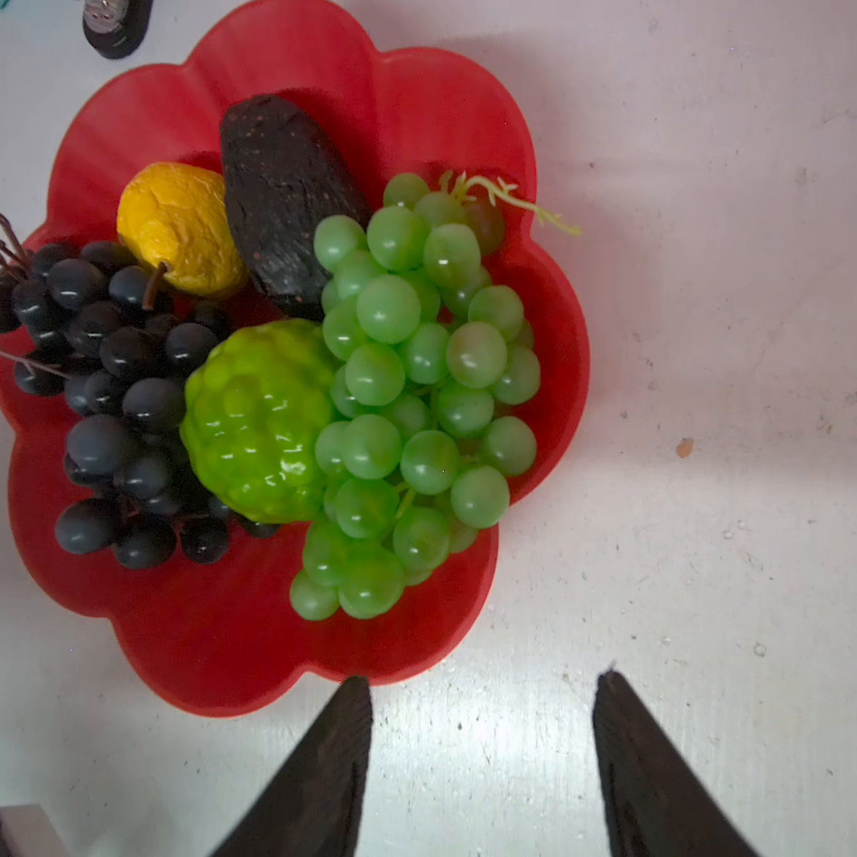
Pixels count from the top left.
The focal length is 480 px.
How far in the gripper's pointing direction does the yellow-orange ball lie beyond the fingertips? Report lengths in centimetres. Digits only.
14.2
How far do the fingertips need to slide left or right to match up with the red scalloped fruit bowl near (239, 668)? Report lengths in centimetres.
left by 9.2
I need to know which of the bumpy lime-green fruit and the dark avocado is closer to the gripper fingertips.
bumpy lime-green fruit
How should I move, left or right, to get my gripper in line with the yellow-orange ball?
left
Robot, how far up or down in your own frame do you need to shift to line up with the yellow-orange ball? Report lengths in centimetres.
up by 7.0
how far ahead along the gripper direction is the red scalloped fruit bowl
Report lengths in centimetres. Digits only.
6.6
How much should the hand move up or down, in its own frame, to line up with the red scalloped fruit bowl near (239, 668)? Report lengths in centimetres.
down by 7.3
